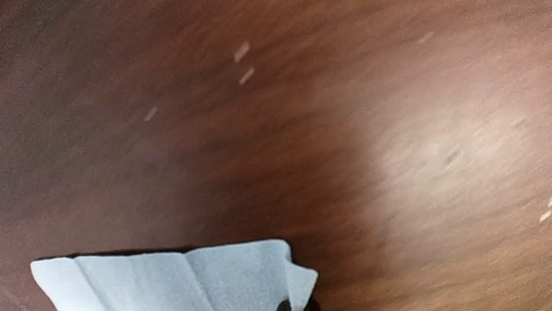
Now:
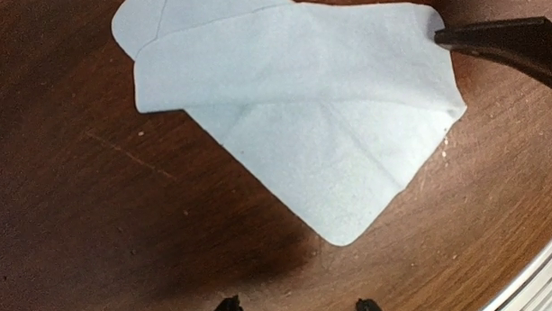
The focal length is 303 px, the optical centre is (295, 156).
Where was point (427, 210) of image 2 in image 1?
[502, 275]
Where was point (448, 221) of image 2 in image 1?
[518, 289]
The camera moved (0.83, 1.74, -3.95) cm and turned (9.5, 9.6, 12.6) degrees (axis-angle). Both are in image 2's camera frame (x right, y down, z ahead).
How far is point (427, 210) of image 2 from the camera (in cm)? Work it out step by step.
Same point in image 1: (502, 275)
Lens distortion: too large to triangulate
Depth ≈ 13.4 cm
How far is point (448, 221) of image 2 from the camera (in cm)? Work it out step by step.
Same point in image 1: (518, 289)
Lens distortion: too large to triangulate
Depth ≈ 13.8 cm
